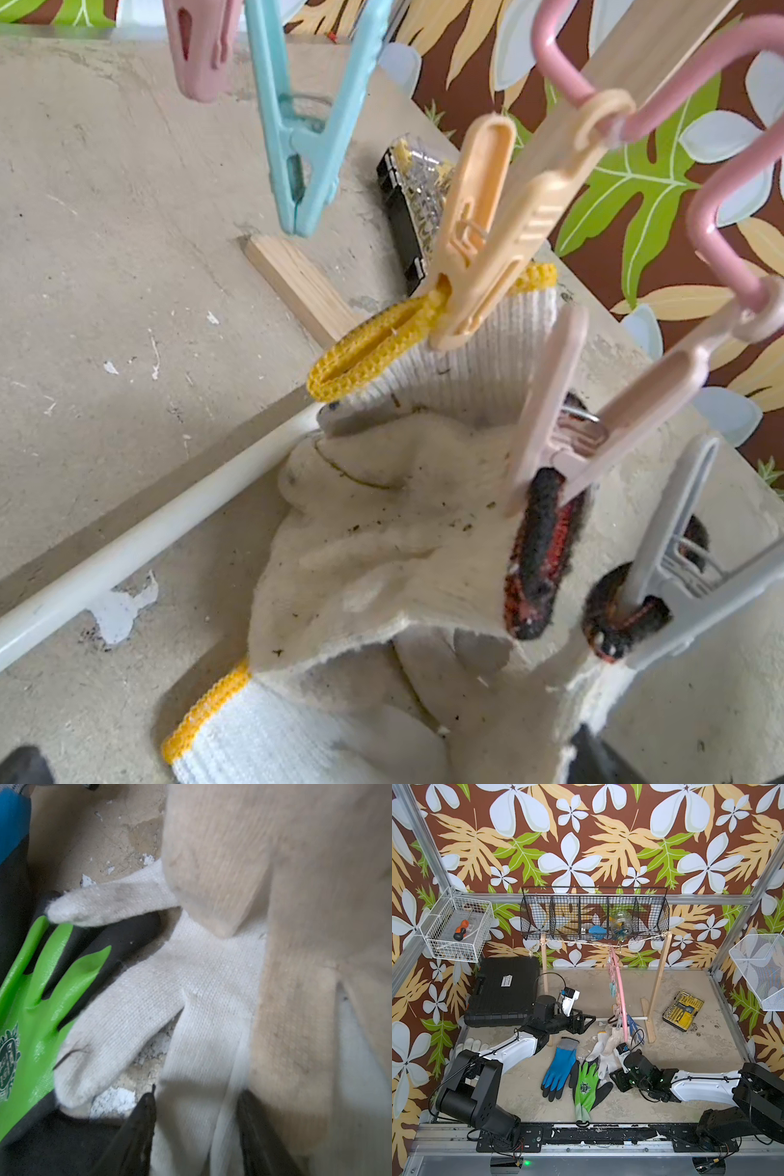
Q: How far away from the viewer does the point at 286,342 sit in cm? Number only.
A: 38
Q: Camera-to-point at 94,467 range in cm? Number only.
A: 26
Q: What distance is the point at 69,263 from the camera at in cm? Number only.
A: 32
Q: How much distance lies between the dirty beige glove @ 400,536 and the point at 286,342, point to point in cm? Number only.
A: 18
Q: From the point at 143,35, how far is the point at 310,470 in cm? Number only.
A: 40
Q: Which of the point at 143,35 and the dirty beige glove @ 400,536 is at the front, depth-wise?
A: dirty beige glove @ 400,536
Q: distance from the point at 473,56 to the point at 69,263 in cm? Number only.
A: 56
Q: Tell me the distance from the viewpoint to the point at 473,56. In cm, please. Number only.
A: 73
